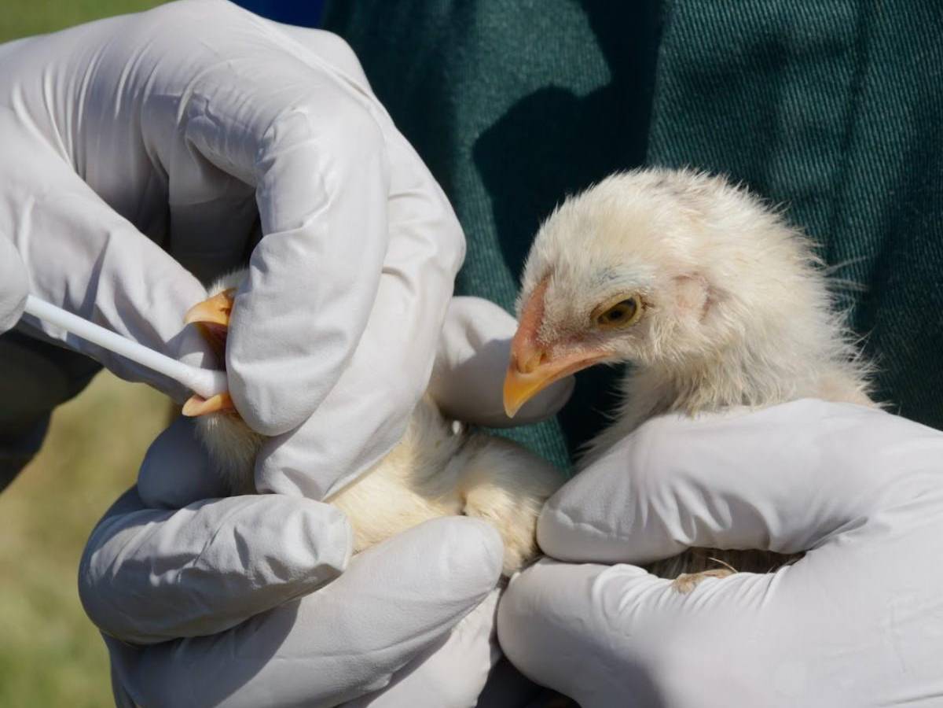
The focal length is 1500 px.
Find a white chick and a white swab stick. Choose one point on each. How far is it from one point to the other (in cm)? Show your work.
White chick: pixel (680, 313), depth ≈ 26.1 cm
White swab stick: pixel (131, 348), depth ≈ 23.8 cm
Gap across the image ≈ 9.1 cm
Depth gap = 26.1 − 23.8 = 2.3 cm
Total distance = √(gap across the image² + depth gap²) = √(9.1² + 2.3²) = 9.4 cm
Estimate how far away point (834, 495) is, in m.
0.241
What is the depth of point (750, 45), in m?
0.283
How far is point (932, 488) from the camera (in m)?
0.240
